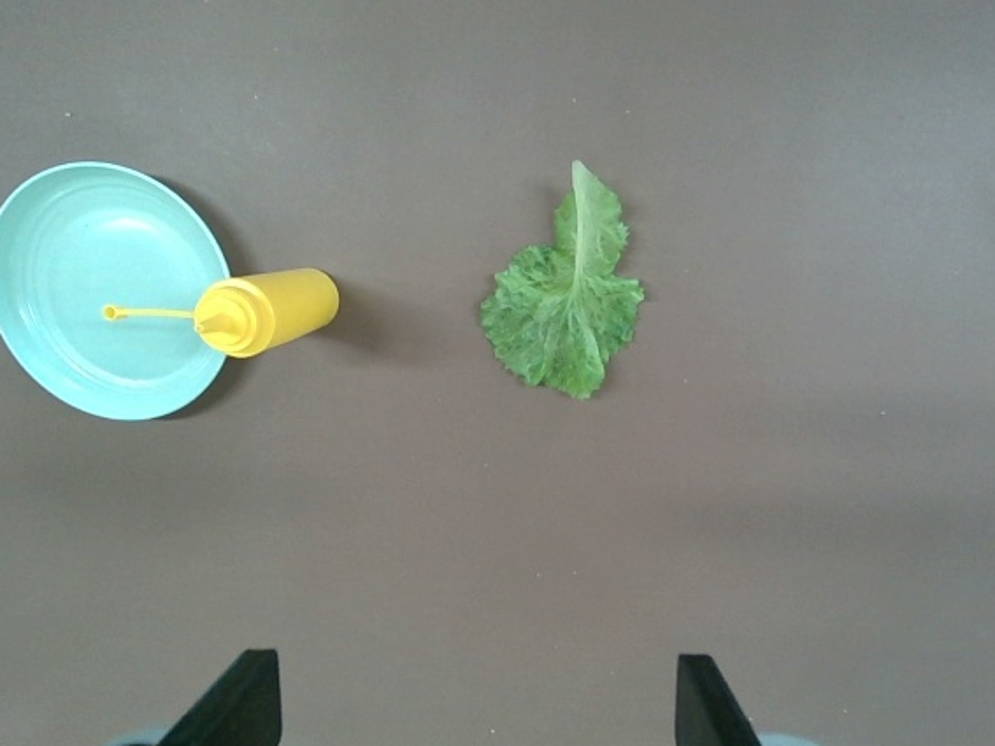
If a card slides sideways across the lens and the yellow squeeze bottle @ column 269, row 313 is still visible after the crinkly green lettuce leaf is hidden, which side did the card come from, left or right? right
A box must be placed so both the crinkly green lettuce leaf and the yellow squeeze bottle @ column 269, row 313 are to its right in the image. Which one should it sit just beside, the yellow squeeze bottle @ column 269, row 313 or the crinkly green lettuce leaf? the yellow squeeze bottle
